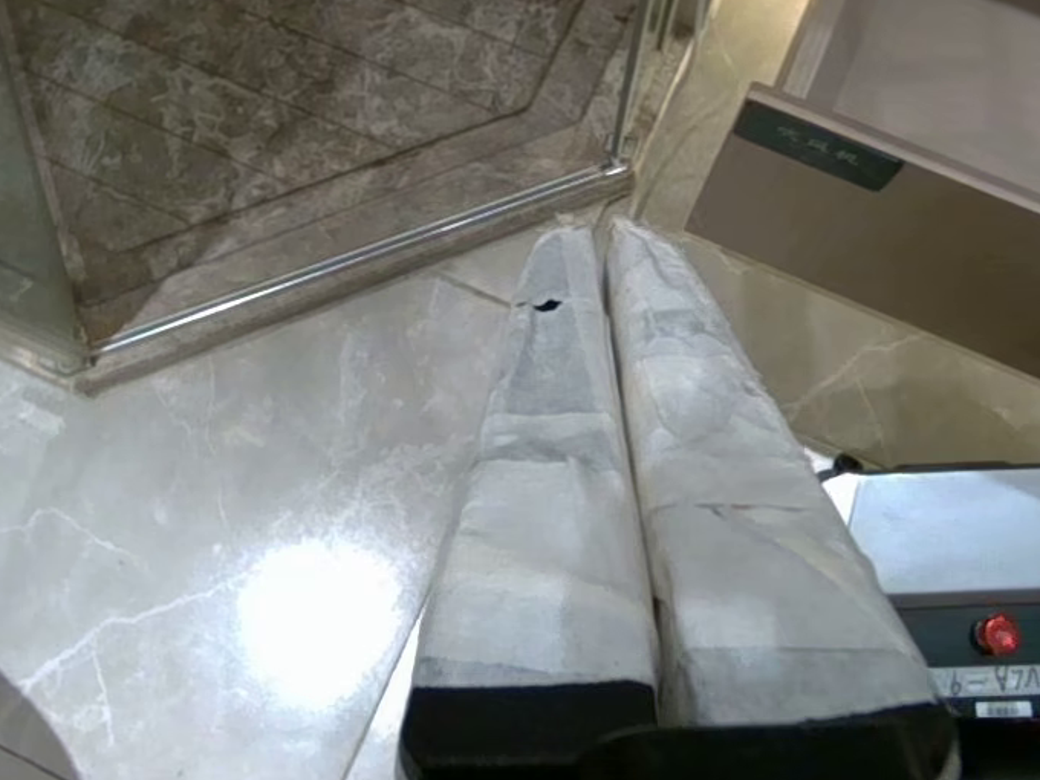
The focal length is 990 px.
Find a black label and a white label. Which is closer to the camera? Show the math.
Black label: at (793, 138), depth ≈ 56.0 cm
White label: at (996, 681), depth ≈ 67.1 cm
Depths: 56.0 < 67.1
Closer to the camera: black label
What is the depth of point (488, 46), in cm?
101.1
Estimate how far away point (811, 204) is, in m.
0.632
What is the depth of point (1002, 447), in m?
0.961
